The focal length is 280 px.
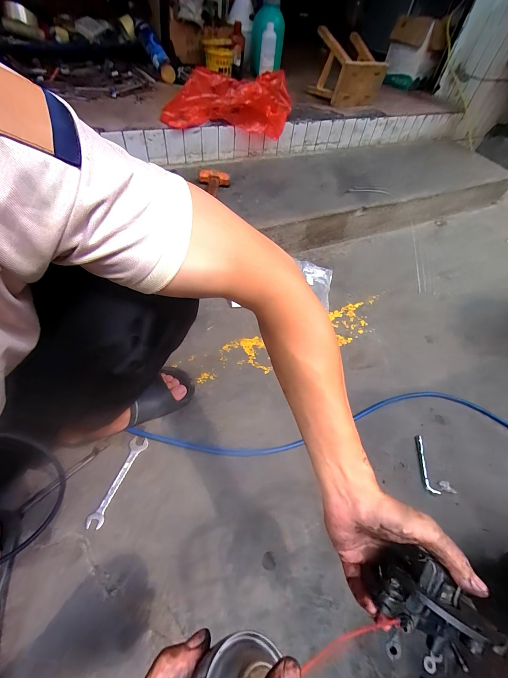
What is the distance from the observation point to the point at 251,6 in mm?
1222

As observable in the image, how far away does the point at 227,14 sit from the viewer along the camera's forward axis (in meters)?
1.289

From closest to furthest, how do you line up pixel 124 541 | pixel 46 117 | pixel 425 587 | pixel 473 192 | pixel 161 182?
1. pixel 46 117
2. pixel 161 182
3. pixel 425 587
4. pixel 124 541
5. pixel 473 192

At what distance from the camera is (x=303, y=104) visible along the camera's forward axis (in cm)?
113.2

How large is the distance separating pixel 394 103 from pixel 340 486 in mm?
1607

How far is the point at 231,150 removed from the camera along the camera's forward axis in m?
0.987

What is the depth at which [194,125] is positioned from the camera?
88.8 centimetres

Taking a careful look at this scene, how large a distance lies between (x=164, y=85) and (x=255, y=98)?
387mm

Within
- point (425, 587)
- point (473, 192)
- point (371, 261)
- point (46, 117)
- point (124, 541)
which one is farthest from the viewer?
point (473, 192)

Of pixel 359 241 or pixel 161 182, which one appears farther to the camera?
pixel 359 241

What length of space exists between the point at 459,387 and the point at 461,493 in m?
0.262

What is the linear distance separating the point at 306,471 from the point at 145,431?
1.103 feet

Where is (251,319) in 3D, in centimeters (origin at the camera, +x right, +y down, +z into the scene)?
(-0.6, -5.4, 79.8)

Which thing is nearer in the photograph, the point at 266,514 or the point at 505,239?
the point at 266,514

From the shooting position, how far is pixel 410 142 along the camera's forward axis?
1256 mm

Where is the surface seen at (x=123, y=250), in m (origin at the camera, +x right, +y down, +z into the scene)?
(-0.089, -0.061, 0.195)

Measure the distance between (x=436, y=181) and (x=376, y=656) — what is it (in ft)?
4.728

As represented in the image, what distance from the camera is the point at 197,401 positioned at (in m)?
0.645

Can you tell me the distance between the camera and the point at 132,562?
1.541ft

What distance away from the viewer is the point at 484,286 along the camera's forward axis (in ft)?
3.143

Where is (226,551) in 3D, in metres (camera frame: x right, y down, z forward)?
(-0.048, 0.372, 0.497)

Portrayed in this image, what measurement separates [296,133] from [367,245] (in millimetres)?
495

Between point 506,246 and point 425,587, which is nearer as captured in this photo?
point 425,587
